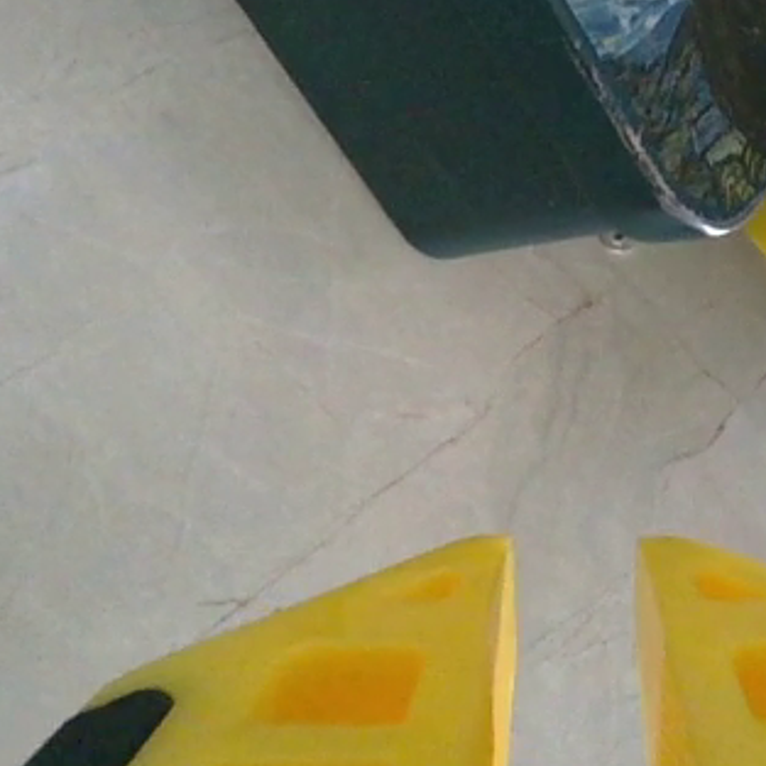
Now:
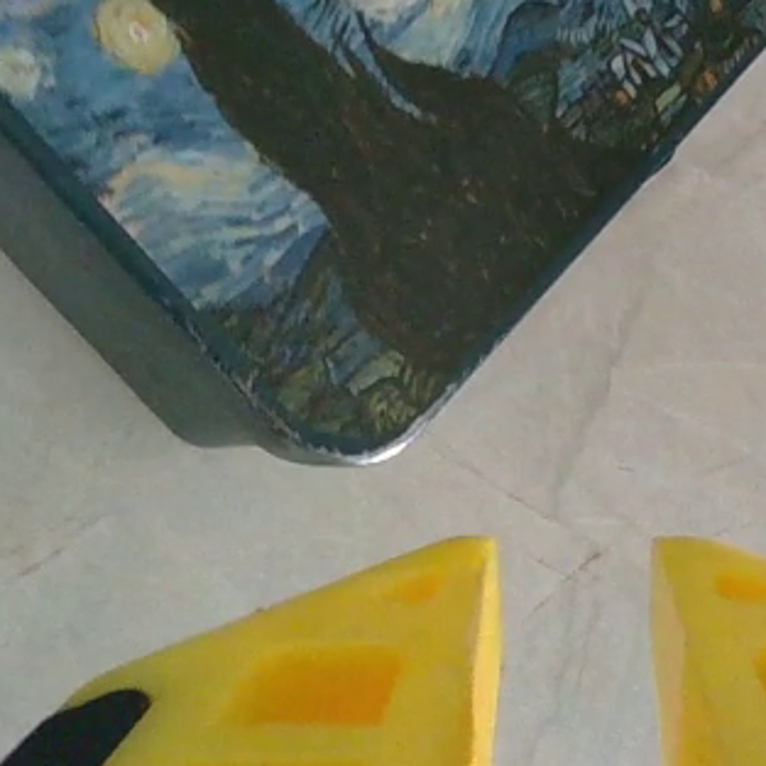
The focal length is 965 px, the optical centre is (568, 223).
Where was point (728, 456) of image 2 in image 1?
hidden
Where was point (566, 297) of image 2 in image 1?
hidden
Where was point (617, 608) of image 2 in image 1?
[610, 364]
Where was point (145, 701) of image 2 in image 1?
on the gripper
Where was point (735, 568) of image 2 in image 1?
on the gripper
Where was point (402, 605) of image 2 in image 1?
on the gripper
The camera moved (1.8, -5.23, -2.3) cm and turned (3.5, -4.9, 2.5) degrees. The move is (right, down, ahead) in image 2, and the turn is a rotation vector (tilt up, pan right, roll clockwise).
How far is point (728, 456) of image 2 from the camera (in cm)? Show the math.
Match in image 1: hidden, so can't triangulate
Depth by eye ≈ 27.4 cm
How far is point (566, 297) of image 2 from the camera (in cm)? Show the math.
Match in image 1: hidden, so can't triangulate
Depth by eye ≈ 25.3 cm
